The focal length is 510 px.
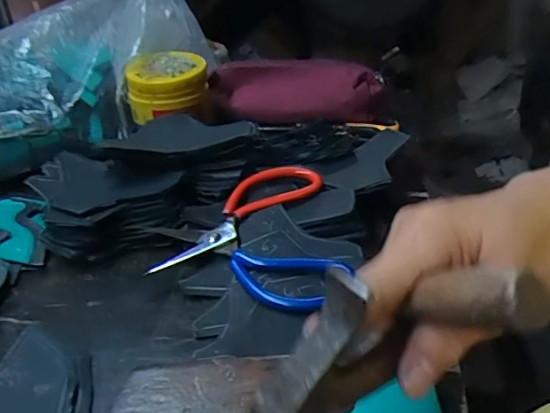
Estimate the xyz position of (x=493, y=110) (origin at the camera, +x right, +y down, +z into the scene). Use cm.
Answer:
(85.0, -37.4, 196.8)

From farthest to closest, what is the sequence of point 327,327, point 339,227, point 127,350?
1. point 339,227
2. point 127,350
3. point 327,327

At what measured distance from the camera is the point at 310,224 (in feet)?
1.425

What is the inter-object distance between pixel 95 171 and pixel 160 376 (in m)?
0.262

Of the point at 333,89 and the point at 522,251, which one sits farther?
the point at 333,89

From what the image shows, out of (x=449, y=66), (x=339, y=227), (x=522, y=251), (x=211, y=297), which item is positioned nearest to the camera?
(x=522, y=251)

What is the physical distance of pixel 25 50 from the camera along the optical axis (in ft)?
1.977

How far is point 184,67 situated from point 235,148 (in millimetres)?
176

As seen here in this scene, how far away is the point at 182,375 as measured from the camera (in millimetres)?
311

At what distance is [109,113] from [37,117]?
7.8 centimetres

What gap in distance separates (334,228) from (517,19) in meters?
1.819

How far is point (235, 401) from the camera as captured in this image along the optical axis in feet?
0.941

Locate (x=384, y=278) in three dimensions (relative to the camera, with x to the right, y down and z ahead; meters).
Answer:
(0.045, 0.030, 0.208)

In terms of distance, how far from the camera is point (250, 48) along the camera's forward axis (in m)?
2.364

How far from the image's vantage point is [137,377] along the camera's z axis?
31.0 centimetres

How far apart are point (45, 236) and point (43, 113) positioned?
18.0cm

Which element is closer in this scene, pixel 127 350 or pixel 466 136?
pixel 127 350

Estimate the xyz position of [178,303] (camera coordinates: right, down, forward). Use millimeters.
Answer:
(-74, 75, 389)

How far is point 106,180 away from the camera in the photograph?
0.491m

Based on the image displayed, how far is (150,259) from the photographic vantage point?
44.4cm

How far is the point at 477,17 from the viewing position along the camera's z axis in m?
1.840

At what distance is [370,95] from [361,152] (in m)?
0.161

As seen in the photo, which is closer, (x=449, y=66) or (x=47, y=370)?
(x=47, y=370)
